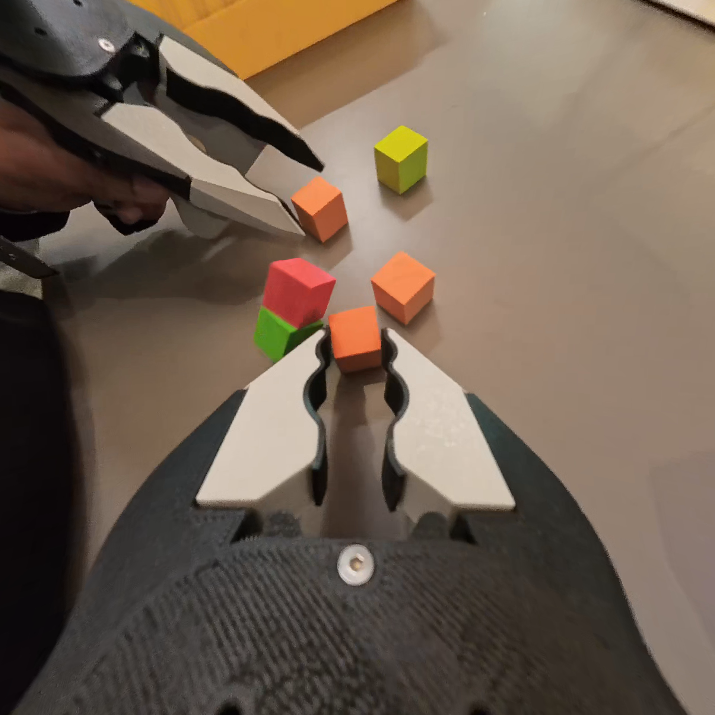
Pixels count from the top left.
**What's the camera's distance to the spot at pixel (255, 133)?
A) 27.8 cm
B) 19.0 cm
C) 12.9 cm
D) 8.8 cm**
B)

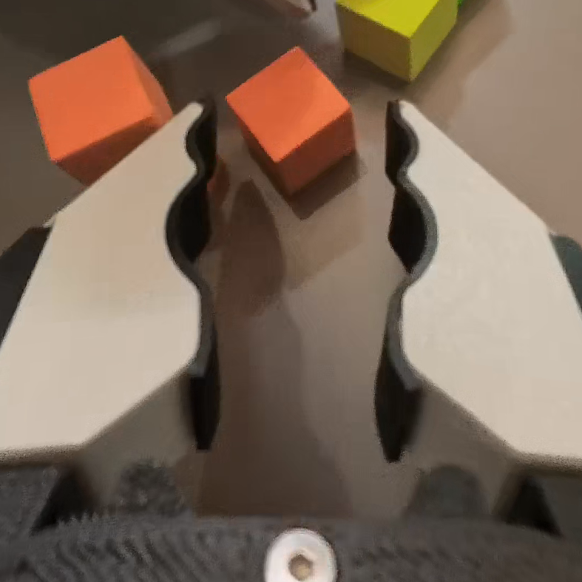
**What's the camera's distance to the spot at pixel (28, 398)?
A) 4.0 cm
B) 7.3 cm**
B)

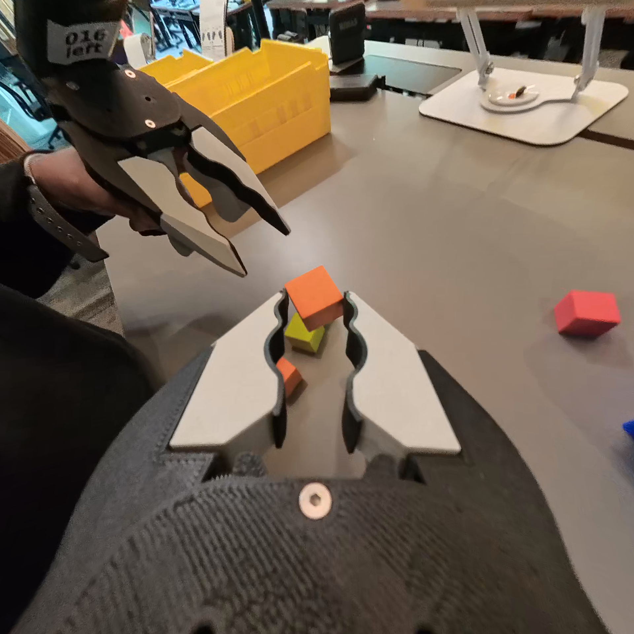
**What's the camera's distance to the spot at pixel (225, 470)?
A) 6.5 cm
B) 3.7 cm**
A)

